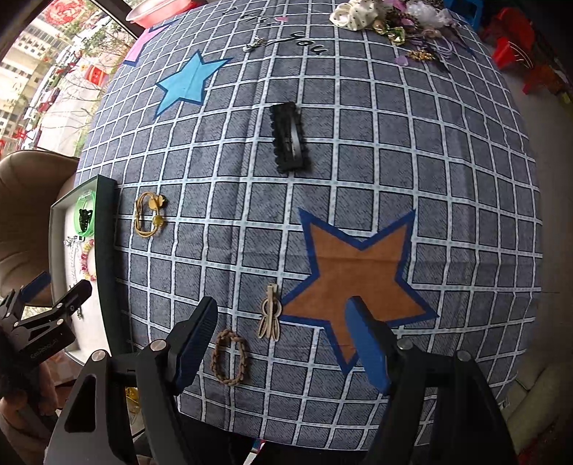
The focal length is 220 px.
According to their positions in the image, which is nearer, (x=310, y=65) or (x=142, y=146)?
(x=310, y=65)

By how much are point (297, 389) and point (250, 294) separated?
4.36 inches

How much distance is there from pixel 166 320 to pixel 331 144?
257 millimetres

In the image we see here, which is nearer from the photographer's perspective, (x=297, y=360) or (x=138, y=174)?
(x=297, y=360)

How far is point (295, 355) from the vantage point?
0.617 ft

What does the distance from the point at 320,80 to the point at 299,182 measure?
0.13 meters

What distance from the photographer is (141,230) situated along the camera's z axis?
0.23 metres

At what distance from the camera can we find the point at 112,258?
0.767ft

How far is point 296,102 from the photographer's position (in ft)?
0.68

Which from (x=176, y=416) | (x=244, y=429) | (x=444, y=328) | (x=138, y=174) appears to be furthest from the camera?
(x=138, y=174)

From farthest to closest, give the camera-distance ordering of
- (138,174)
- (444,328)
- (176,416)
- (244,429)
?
(138,174) > (244,429) > (444,328) > (176,416)

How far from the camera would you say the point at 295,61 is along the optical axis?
21.4cm

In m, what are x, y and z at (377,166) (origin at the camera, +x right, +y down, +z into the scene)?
(0.085, -0.062, 0.190)

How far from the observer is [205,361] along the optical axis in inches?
8.04

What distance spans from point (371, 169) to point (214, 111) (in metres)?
0.18

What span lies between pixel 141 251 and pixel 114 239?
0.213 feet

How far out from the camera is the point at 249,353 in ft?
0.64

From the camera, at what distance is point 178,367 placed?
6.1 cm

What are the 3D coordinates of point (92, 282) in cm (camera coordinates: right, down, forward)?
(-29.6, 7.2, 24.0)

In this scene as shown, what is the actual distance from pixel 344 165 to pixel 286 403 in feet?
0.81

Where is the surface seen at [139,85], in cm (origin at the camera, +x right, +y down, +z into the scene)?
(-25.5, -26.4, 26.6)

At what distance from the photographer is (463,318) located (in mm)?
159

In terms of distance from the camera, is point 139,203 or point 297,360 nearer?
point 297,360
